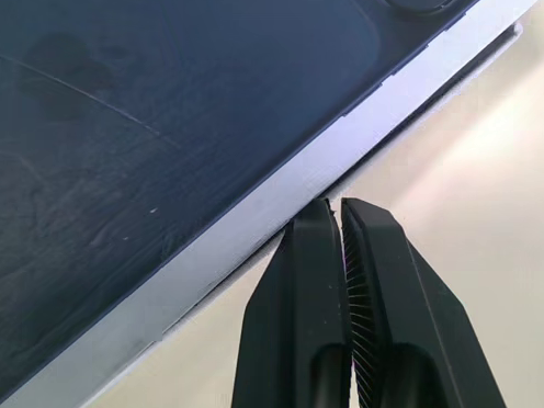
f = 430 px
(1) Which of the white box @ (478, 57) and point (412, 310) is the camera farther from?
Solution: The white box @ (478, 57).
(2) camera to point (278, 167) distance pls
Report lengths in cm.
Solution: About 9.0 cm.
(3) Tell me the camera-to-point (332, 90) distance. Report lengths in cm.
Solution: About 9.5 cm.
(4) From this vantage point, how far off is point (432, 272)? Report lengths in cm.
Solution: About 7.2 cm.
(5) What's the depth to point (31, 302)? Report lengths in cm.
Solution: About 8.8 cm.
